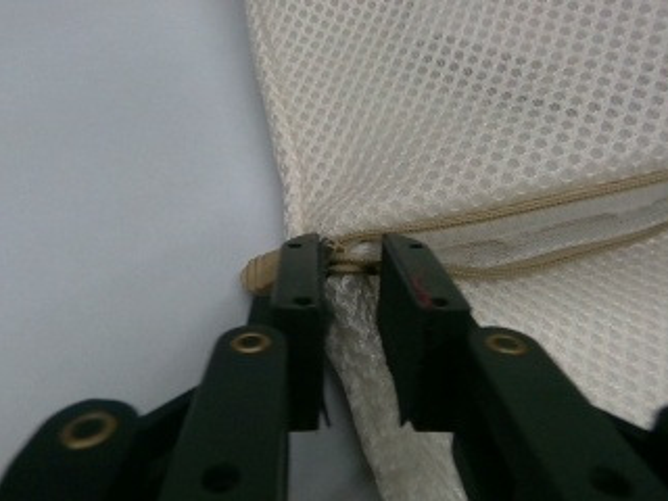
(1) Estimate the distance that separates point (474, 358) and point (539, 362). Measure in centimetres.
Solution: 0.9
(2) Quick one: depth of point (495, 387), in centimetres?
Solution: 6.2
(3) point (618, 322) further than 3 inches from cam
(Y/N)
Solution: Y.
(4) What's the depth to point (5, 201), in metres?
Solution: 0.127
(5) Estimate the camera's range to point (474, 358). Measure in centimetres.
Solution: 6.9
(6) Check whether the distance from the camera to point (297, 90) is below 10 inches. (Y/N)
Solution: Y.
